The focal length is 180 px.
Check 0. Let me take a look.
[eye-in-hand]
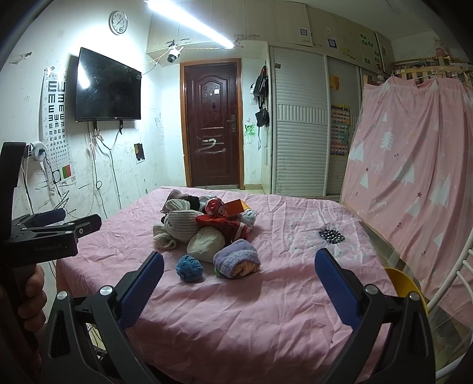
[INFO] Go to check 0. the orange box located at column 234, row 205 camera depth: 30.6 cm
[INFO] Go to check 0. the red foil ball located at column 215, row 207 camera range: 29.0 cm
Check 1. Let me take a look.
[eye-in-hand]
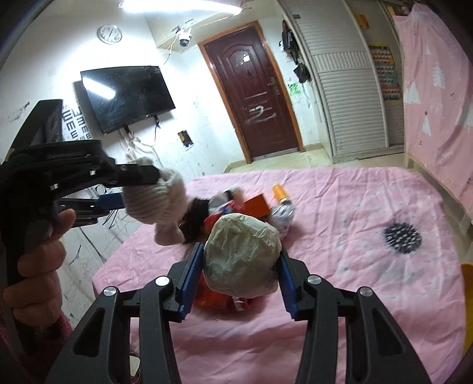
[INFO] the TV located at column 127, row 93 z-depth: 103.1 cm
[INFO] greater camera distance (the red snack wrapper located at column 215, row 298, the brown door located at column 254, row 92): the brown door
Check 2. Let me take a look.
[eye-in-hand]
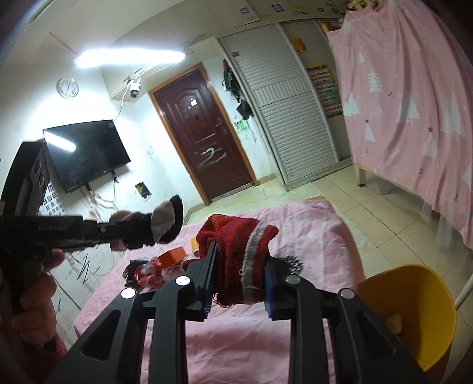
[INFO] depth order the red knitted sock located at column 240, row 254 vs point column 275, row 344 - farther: point column 275, row 344
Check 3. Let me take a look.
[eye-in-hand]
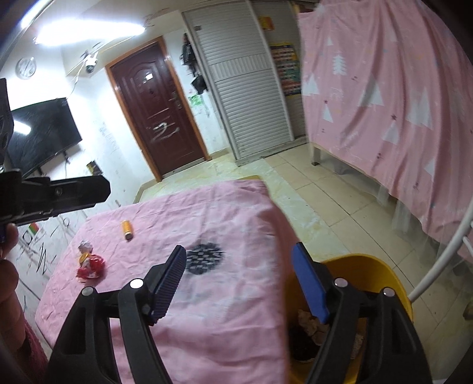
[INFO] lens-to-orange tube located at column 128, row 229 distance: 29.6 cm
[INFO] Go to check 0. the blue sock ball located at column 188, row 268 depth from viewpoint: 20.4 cm
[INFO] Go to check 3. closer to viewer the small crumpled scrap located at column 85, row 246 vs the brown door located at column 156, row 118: the small crumpled scrap
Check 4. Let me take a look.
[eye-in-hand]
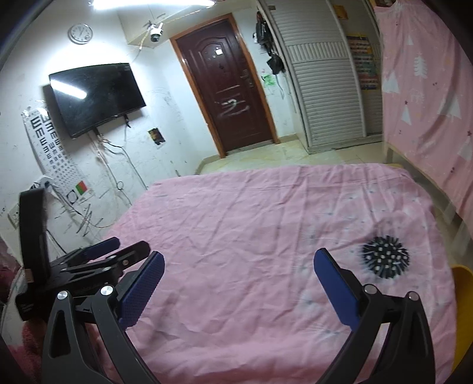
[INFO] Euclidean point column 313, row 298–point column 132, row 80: 198.2 cm
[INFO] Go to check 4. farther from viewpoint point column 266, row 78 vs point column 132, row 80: point column 266, row 78
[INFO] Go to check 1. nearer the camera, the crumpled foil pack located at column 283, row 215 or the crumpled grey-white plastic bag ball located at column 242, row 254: the crumpled grey-white plastic bag ball
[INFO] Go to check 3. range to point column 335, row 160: 152.2 cm
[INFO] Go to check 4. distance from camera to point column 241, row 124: 239.8 cm
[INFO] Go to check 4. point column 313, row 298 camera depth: 12.3 cm
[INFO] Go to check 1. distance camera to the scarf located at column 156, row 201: 14.5 cm
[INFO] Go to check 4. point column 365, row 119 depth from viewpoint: 155.9 cm
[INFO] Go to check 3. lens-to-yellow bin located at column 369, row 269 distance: 24.4 cm
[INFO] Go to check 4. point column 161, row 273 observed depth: 10.4 cm
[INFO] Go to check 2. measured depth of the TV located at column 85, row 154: 105.4 cm
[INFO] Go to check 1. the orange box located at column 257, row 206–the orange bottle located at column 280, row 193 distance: 9.4 cm
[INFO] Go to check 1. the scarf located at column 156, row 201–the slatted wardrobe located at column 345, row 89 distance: 203.1 cm
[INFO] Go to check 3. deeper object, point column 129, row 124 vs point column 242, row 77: point column 129, row 124
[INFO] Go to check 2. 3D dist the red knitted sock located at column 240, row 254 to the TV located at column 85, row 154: 162.0 cm
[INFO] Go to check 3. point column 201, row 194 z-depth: 32.2 cm
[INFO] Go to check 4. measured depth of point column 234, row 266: 18.0 cm
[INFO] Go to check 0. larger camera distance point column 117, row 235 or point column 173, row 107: point column 173, row 107
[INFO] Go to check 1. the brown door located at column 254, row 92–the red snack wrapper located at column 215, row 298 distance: 256.8 cm
